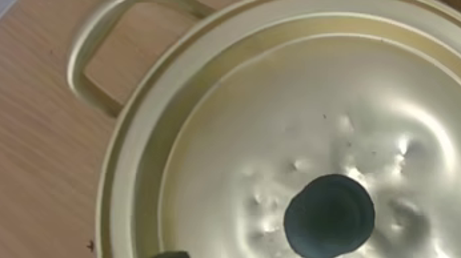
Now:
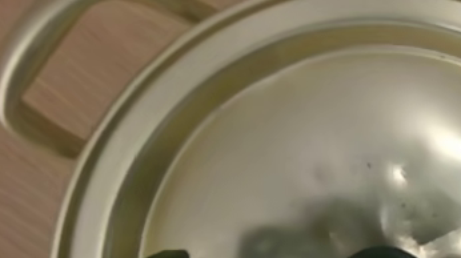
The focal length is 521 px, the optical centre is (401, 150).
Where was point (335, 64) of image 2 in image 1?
[302, 47]
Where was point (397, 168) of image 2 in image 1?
[346, 118]
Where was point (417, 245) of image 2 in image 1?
[360, 174]
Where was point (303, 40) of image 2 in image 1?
[278, 30]
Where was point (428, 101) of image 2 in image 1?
[371, 72]
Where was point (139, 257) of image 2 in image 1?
[161, 190]
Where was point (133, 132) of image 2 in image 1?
[158, 97]
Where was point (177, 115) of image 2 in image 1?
[189, 85]
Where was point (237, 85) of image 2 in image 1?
[232, 64]
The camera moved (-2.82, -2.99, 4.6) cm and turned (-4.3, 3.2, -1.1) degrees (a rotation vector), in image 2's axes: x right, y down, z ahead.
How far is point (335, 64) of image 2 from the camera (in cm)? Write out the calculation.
Match in image 1: (302, 47)
Lens distortion: small
Corrected for the turn = (302, 47) rotated by (4.3, -3.2, 1.1) degrees = (272, 2)
Parallax in x = 272 - 335 = -63 px
Pixels from centre = 272 - 401 = -129 px
Depth = (focal length · move right - pixels from centre · move ahead) / parallax = (521 · (-2.82) - (-129) · 4.6) / (-63) = (-1469.22 - (-593.4)) / (-63) = -875.82 / (-63) = 13.9 cm
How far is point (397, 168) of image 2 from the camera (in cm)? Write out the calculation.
Match in image 1: (346, 118)
Lens distortion: small
Corrected for the turn = (346, 118) rotated by (4.3, -3.2, 1.1) degrees = (317, 77)
Parallax in y = 77 - 168 = -91 px
Pixels from centre = 77 - 150 = -73 px
Depth = (focal length · move down - pixels from centre · move ahead) / parallax = (521 · (-2.99) - (-73) · 4.6) / (-91) = (-1557.79 - (-335.8)) / (-91) = -1221.99 / (-91) = 13.4 cm
